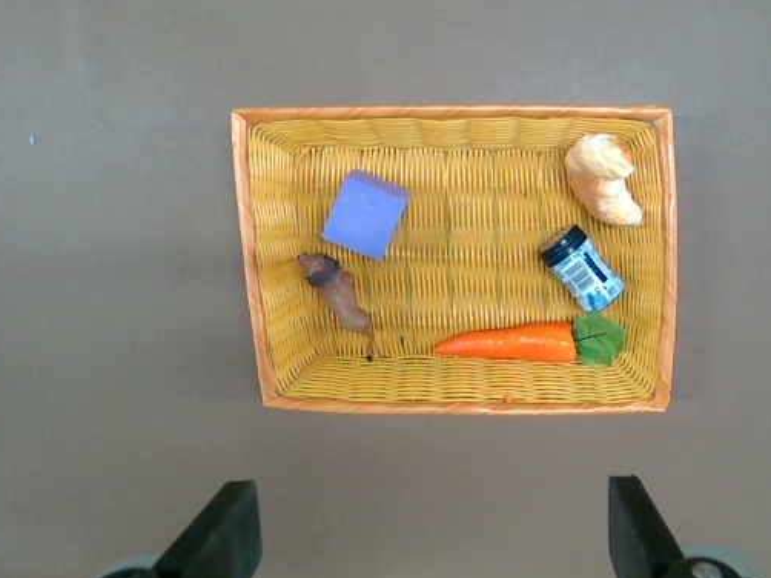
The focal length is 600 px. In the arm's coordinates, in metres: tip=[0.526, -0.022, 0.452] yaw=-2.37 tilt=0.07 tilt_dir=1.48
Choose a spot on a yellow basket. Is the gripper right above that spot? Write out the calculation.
Yellow basket: at (463, 268)
Where the gripper would land: (484, 257)
Gap right in the picture ≈ -0.022 m
Gap up in the picture ≈ -0.011 m
Picture right, in the arm's axes = (cos(yaw), sin(yaw)) = (cos(-2.37), sin(-2.37)) = (-0.717, -0.697)
Picture up, in the arm's axes = (-sin(yaw), cos(yaw)) = (0.697, -0.717)
Move = gap right · picture right + gap up · picture up = -0.022 · (-0.717, -0.697) + (-0.011) · (0.697, -0.717) = (0.008, 0.023) m
New position = tip + move = (0.526, -0.022) + (0.008, 0.023) = (0.534, 0.001) m
Distance to move = √(0.008² + 0.023²) = 0.024 m
Lined up (within 0.02 m)? 0.024 ≥ 0.02, so no
